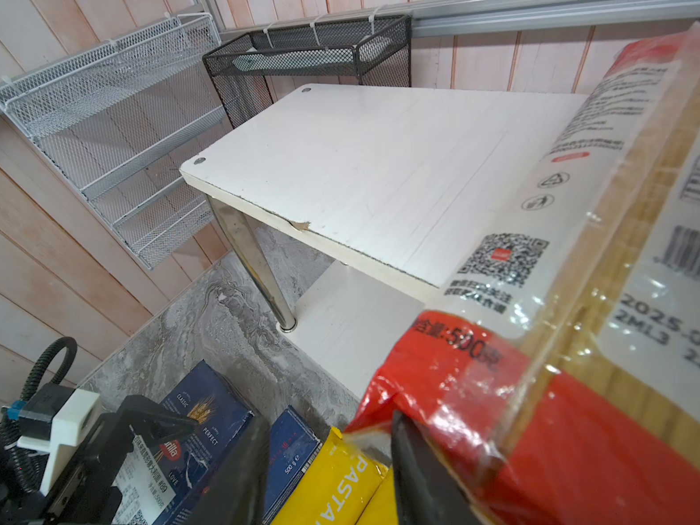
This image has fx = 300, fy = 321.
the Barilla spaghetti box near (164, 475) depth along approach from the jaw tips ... 0.16m
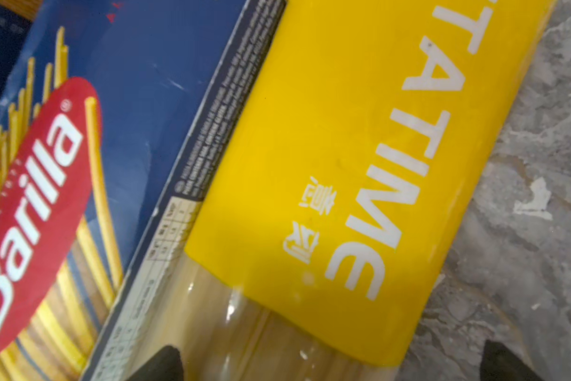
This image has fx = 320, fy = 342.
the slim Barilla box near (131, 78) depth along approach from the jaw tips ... 0.03m
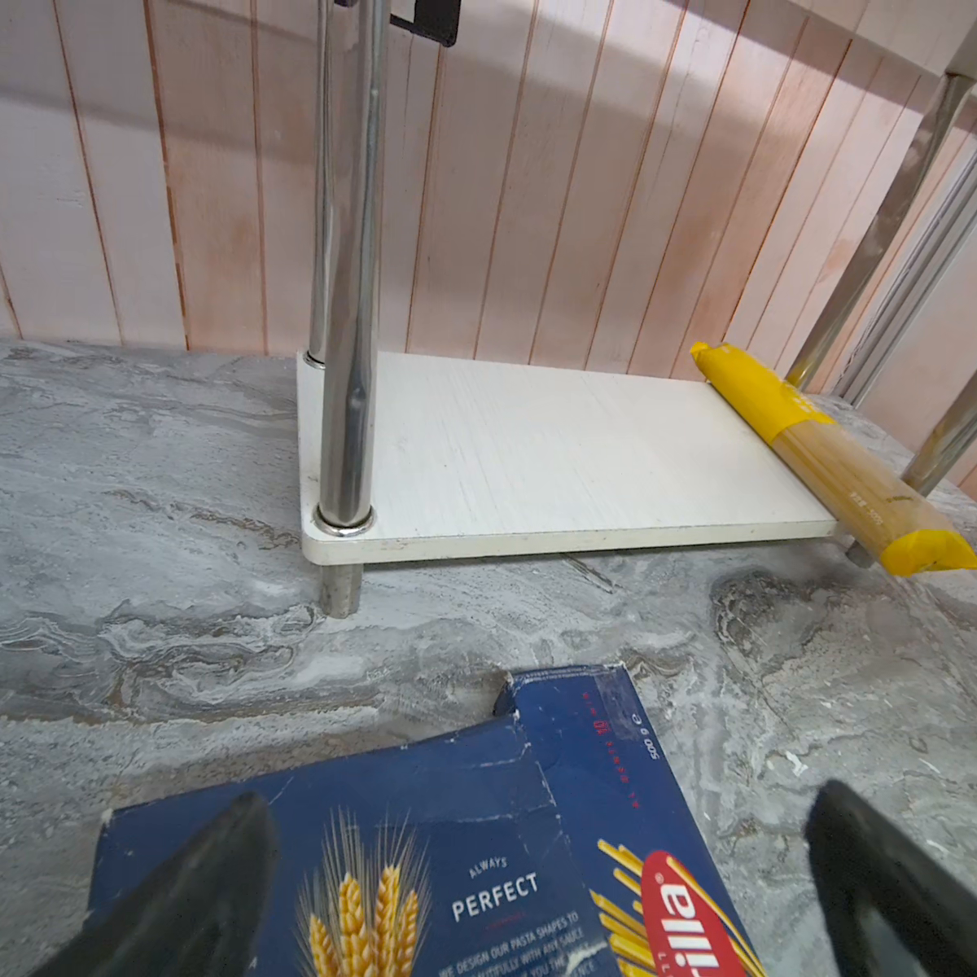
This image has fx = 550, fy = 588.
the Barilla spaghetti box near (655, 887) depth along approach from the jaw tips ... 0.06m
